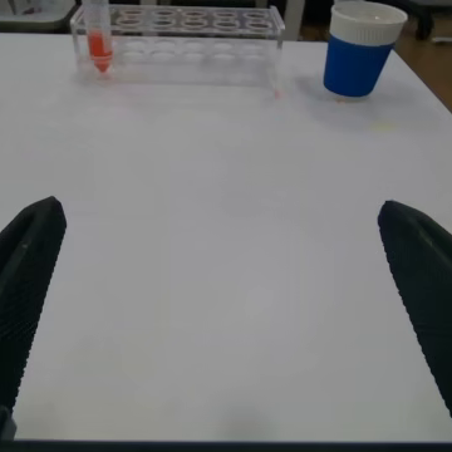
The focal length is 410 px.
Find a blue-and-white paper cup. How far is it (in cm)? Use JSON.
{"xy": [365, 26], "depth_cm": 41.4}
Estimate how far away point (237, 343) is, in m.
0.253
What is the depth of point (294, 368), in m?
0.242
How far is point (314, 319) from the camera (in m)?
0.266
